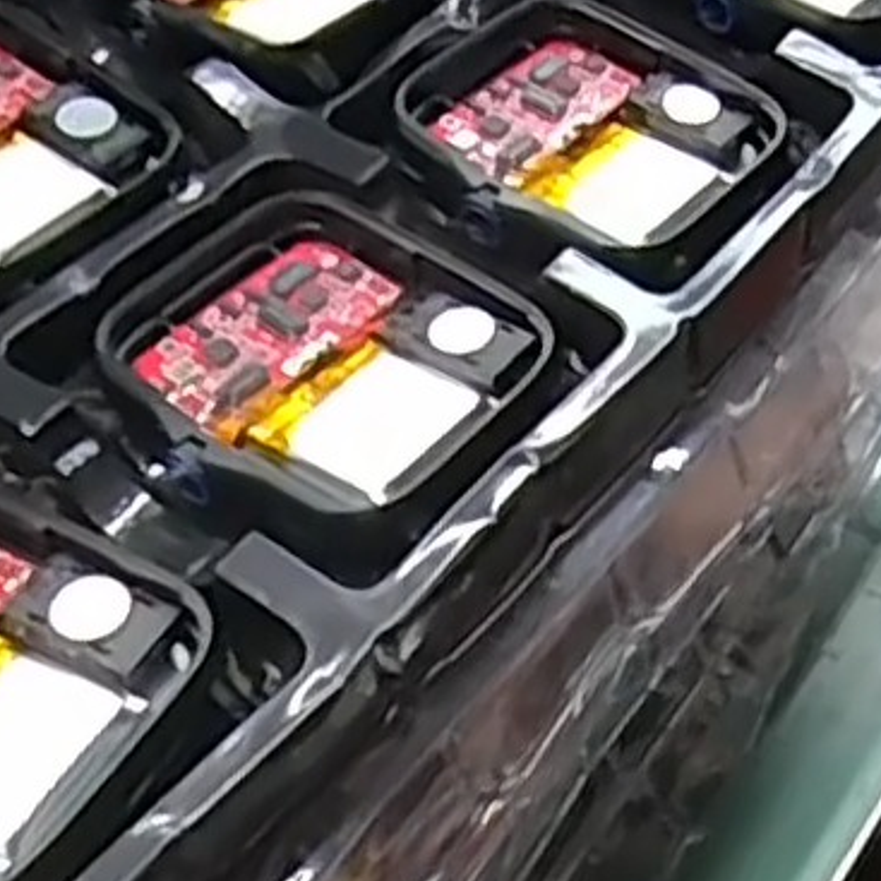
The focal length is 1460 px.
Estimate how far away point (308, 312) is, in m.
0.157
